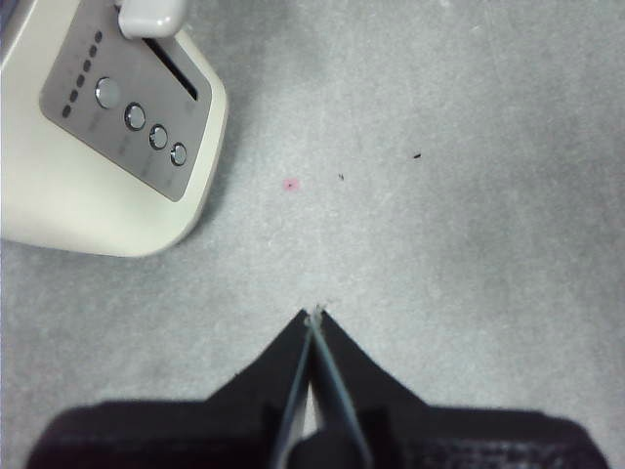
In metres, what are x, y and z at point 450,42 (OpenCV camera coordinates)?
(0.091, -0.133, 0.307)

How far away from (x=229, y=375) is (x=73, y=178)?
14.9cm

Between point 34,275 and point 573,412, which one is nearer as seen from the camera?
point 573,412

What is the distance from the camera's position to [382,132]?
11.84 inches

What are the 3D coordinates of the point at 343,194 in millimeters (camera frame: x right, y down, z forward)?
(15, -26, 294)

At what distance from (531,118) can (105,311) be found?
12.34 inches

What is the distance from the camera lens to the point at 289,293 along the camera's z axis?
284 mm

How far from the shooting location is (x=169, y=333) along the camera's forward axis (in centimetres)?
29.6

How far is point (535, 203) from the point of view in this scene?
0.863 feet

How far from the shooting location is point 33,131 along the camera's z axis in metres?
0.176

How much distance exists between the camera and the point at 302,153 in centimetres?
31.1

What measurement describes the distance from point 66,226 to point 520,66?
0.950 feet

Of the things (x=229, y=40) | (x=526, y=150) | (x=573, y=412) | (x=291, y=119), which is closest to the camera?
(x=573, y=412)

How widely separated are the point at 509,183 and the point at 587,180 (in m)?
0.043

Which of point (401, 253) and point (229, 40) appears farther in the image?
point (229, 40)

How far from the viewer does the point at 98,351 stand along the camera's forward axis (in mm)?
305

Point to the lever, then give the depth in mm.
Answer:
[151, 15], 200 mm

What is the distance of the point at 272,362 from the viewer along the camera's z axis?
0.095 metres
